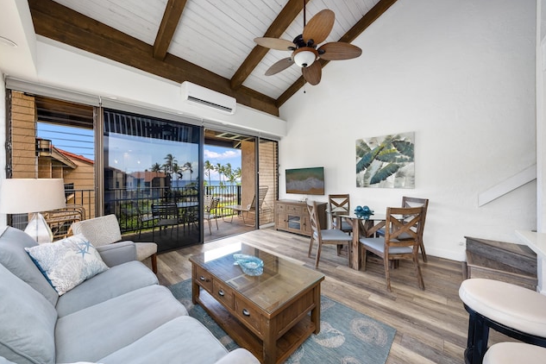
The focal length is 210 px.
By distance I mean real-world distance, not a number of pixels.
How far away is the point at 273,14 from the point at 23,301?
4.15 metres

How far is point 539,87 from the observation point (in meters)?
2.04

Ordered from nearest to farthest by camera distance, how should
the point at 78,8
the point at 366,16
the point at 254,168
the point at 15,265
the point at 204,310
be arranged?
the point at 15,265
the point at 204,310
the point at 78,8
the point at 366,16
the point at 254,168

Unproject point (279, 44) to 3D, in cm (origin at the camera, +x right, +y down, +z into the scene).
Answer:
(8, -152, 227)

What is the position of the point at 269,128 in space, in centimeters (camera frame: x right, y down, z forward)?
(-8, -127, 483)

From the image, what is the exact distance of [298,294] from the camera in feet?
4.89

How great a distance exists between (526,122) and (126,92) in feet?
17.2

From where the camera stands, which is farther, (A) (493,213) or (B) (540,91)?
(A) (493,213)

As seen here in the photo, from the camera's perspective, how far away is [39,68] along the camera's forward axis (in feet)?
7.27

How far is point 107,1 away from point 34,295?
3.27m

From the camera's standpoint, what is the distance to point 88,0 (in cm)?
249

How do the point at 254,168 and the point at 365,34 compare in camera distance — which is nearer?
the point at 365,34

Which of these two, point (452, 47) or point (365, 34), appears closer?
point (452, 47)

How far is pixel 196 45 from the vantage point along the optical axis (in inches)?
132

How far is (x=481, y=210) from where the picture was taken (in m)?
2.88

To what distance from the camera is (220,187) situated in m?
6.99

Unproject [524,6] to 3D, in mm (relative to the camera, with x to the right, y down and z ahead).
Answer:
(3206, -2234, 2627)

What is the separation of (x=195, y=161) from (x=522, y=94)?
15.9ft

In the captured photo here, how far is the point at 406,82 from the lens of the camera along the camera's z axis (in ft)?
11.3

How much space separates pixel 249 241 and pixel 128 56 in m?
3.58

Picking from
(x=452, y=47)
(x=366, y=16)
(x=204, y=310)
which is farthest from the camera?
(x=366, y=16)

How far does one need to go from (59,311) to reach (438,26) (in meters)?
5.37

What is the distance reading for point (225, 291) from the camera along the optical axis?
5.42ft
